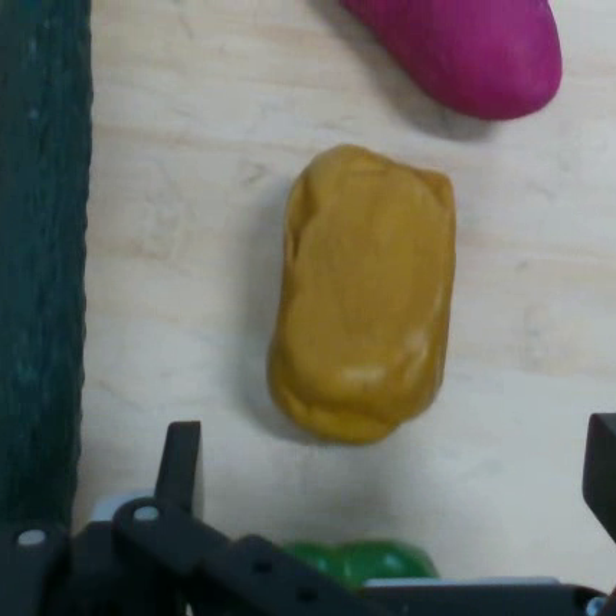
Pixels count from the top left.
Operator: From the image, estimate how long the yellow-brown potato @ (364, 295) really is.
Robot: 8.6 centimeters.
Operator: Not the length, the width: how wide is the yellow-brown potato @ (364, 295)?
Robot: 4.9 centimeters.
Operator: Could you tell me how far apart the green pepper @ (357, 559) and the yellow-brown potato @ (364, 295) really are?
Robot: 7.3 centimeters.
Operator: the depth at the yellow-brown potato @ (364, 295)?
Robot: 24.6 centimeters.
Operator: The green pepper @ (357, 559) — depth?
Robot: 22.2 centimeters.
